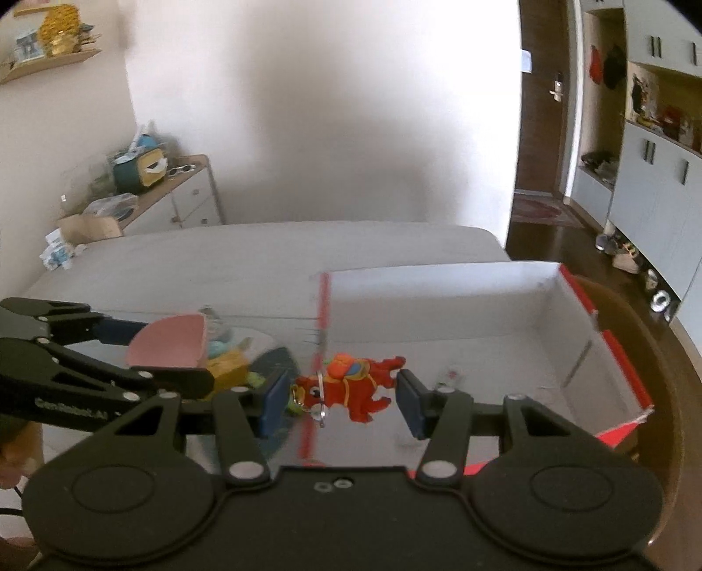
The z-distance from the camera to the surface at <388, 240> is 54.9 cm.
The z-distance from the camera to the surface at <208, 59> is 89.2 cm.
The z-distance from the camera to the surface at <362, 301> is 34.3 cm.
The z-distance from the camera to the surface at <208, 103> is 101.1 cm.
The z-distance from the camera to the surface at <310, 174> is 117.8 cm.
